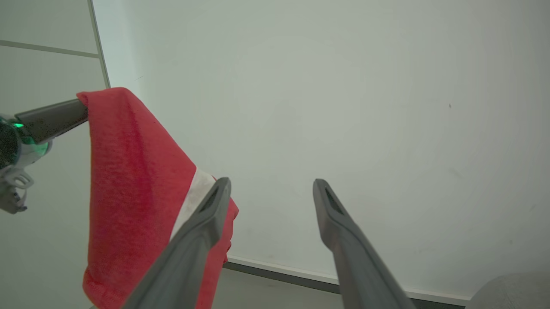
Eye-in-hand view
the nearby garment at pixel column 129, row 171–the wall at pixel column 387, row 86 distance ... 556 mm.
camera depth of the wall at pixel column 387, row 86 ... 499 mm.
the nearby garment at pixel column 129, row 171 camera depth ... 181 mm.
